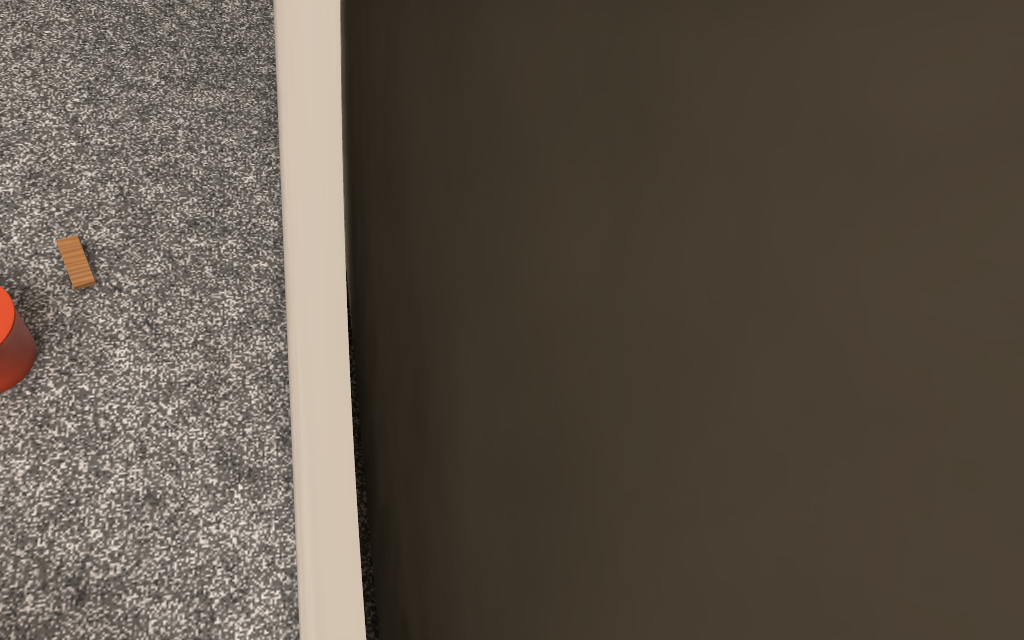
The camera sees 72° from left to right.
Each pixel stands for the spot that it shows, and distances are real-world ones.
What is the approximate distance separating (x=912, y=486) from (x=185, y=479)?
6.669 ft

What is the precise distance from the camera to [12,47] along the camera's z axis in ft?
8.180

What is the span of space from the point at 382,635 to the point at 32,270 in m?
1.494

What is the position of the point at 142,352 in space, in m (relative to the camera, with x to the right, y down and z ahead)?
(-1.088, 0.096, 2.089)

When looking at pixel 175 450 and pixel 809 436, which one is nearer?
pixel 809 436

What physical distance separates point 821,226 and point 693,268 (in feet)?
0.305

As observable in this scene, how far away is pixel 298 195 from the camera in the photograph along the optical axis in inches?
2.67

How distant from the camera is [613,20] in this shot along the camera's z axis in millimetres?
442

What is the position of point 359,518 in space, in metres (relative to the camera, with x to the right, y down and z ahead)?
(-0.433, 0.564, 2.016)

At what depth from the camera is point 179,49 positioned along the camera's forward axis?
8.782 feet

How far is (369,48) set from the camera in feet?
5.198

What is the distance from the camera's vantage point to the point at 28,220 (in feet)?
7.214

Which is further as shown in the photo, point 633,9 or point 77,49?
point 77,49

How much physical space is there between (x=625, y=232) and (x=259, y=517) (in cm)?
179.7

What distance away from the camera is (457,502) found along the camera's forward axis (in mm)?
916

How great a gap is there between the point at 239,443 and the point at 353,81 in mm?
1068

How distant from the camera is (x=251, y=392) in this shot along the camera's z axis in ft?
6.933

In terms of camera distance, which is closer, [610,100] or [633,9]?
[633,9]

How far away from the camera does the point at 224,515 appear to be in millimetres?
1931

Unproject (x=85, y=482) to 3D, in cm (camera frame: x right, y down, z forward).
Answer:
(-113.3, 43.2, 188.5)

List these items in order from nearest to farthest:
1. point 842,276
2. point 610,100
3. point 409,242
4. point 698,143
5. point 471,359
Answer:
point 842,276, point 698,143, point 610,100, point 471,359, point 409,242

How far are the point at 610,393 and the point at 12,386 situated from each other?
2.069 meters

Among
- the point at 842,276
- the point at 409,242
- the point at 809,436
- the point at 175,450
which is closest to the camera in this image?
the point at 842,276
